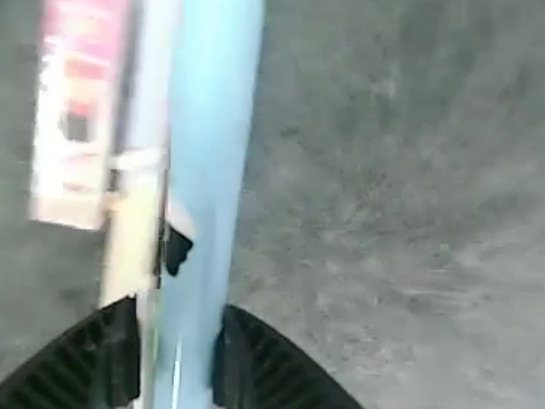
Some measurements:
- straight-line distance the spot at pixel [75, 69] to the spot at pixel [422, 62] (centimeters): 7.8
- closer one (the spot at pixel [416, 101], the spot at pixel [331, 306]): spot at pixel [416, 101]
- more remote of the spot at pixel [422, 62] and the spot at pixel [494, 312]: spot at pixel [494, 312]
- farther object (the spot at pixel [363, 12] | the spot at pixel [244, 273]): spot at pixel [244, 273]
